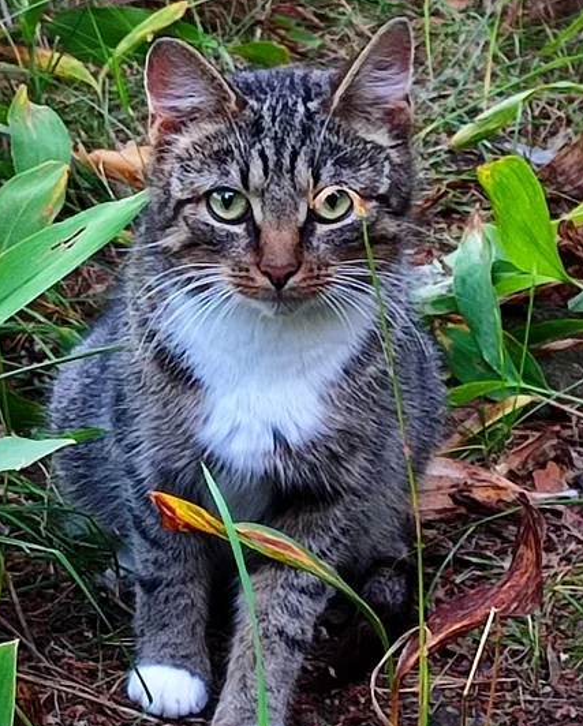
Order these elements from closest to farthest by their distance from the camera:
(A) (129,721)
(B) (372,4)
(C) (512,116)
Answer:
(A) (129,721) < (C) (512,116) < (B) (372,4)

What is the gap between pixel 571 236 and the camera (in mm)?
3843

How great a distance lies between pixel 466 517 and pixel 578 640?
47 cm

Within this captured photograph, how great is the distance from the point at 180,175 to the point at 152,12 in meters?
1.46

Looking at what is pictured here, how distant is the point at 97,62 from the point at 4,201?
152 cm

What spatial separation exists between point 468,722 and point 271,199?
109 cm

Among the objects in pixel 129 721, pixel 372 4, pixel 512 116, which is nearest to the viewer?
pixel 129 721

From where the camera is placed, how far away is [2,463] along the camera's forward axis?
2.30m

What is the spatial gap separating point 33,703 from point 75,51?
2286 millimetres

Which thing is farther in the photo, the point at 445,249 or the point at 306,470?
the point at 445,249

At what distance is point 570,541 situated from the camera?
3.38 metres

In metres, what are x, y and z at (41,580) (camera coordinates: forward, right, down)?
(3.17, -0.53, 0.46)

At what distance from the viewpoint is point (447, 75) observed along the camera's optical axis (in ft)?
15.0

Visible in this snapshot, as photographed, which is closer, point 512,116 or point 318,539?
point 318,539

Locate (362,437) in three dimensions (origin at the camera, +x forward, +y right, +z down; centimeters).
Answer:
(310, 15, 15)

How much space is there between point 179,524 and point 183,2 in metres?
2.21

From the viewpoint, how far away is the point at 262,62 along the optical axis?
432 centimetres

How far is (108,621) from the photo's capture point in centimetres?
316

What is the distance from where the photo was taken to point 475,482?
3.42 metres

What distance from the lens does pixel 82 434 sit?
2.86 meters

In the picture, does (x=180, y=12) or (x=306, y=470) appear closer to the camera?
(x=306, y=470)

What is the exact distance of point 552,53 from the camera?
455cm

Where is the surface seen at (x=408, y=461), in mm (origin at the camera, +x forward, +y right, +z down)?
(2410, 188, 159)
